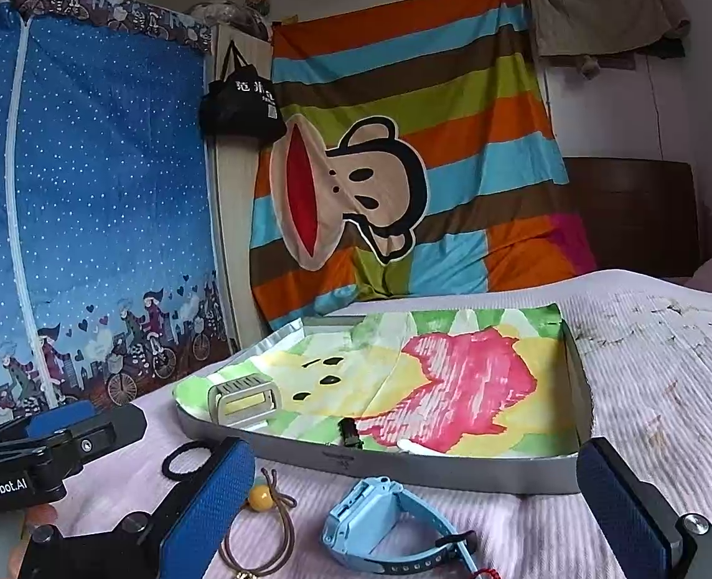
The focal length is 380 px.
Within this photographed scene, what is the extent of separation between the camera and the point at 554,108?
1424 millimetres

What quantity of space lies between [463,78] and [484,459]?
5.627ft

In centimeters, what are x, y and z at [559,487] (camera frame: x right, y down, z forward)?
(12.0, 11.8, 18.3)

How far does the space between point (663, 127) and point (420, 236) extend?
1245 mm

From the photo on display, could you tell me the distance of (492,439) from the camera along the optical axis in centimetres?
25.7

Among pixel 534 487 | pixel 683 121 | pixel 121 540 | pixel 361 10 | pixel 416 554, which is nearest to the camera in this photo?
pixel 121 540

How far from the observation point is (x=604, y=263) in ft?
4.46

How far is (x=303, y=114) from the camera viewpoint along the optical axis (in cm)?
159.8

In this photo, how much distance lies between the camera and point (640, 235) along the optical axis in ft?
4.21

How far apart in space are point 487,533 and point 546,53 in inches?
71.19

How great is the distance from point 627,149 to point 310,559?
71.16 inches

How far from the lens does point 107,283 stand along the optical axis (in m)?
0.89

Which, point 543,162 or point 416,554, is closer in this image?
point 416,554

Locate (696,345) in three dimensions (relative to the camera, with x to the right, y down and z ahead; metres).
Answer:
(0.320, 0.044, 0.252)

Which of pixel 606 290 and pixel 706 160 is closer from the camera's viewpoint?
pixel 606 290

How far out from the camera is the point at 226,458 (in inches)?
3.62

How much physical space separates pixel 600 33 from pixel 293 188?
154.8 cm

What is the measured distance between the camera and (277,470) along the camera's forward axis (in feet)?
0.85

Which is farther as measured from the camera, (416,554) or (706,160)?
(706,160)

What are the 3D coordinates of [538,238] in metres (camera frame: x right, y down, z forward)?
(0.657, -0.199, 1.276)

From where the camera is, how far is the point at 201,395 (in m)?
0.35

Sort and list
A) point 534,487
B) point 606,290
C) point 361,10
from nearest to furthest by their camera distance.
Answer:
point 534,487 < point 606,290 < point 361,10

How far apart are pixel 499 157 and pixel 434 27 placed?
782 millimetres
